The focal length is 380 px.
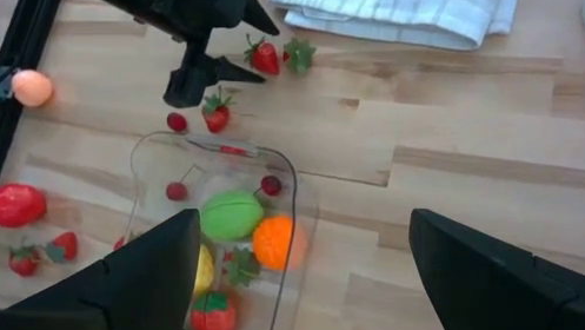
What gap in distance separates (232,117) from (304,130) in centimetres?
9.2

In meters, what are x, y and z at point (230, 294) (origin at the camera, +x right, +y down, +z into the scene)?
(-0.067, 0.137, 0.404)

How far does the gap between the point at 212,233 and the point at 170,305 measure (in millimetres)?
312

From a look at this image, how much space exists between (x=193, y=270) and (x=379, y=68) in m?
0.355

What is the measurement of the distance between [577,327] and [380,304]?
0.320 m

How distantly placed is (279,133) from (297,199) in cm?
7.8

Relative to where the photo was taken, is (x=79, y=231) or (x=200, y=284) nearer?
(x=200, y=284)

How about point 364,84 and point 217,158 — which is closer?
point 364,84

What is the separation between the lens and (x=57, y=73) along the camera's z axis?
0.571m

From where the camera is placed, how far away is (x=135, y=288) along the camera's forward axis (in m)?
0.064

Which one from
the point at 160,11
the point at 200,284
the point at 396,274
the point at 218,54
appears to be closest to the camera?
the point at 160,11

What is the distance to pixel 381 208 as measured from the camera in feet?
1.231

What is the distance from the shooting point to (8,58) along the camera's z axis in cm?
58.6

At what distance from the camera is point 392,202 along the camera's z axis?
373 mm

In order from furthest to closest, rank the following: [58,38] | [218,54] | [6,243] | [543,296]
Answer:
[58,38]
[6,243]
[218,54]
[543,296]

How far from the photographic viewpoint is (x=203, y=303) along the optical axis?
1.224 ft

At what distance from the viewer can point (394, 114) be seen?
391 millimetres

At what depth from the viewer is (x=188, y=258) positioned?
3.59 inches

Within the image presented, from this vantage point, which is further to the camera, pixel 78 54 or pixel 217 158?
pixel 78 54

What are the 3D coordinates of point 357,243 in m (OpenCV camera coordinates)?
(0.063, 0.076, 0.375)

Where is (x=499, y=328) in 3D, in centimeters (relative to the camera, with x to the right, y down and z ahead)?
(3.9, 3.1, 7.4)

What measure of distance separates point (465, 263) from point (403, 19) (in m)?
0.348

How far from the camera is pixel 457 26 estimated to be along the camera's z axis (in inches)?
13.96
